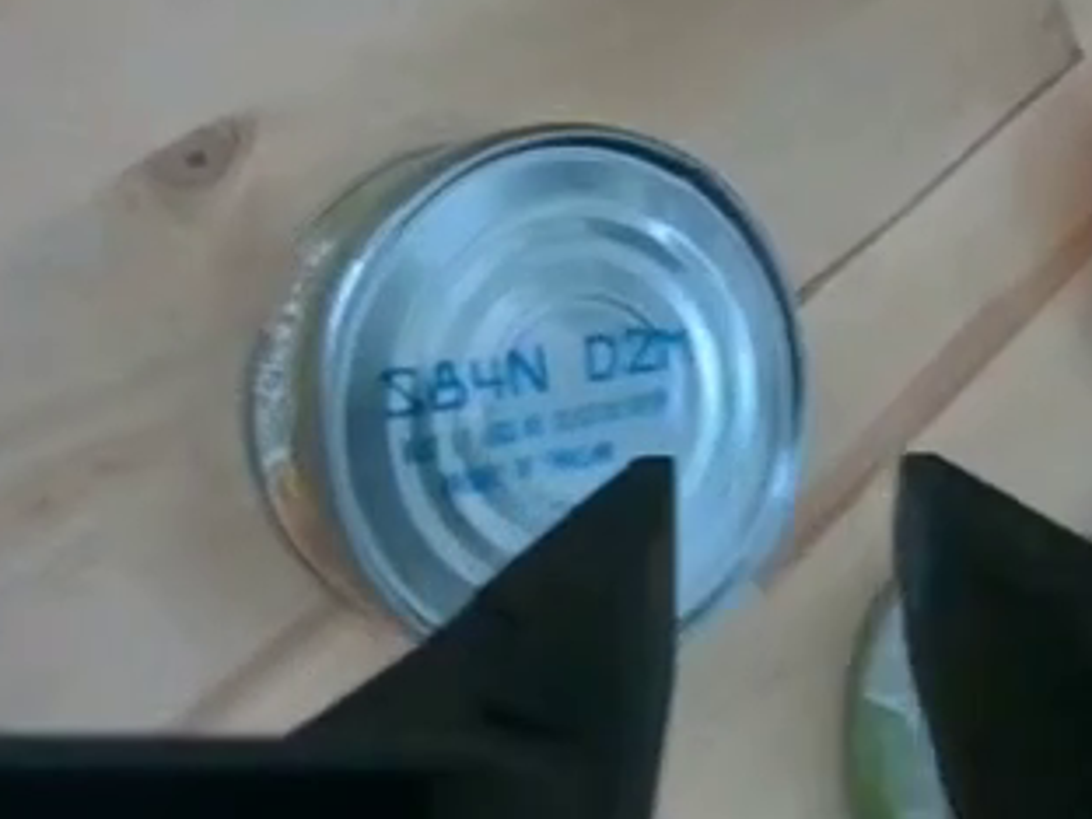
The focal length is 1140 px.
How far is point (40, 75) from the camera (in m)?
0.16
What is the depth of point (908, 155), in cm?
25.3
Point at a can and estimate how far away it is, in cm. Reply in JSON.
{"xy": [530, 334], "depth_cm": 16.5}
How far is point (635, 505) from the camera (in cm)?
9.2
